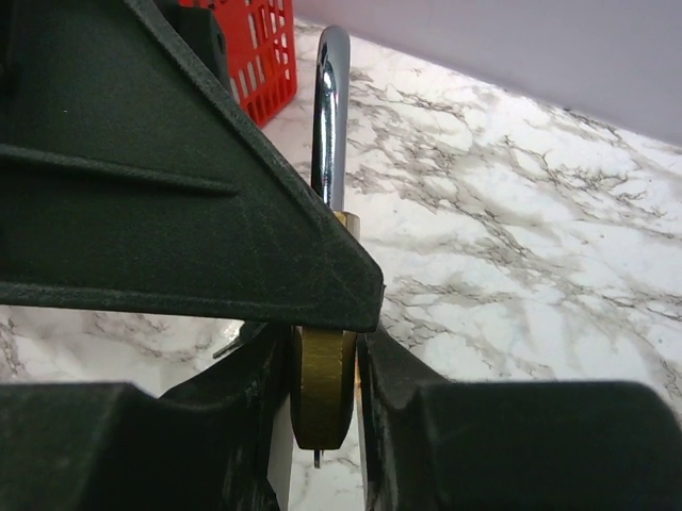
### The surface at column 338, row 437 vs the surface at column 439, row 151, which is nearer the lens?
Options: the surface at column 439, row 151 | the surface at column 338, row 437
the surface at column 338, row 437

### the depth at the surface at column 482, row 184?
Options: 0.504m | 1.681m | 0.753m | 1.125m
0.504m

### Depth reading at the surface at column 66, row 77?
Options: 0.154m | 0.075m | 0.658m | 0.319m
0.075m

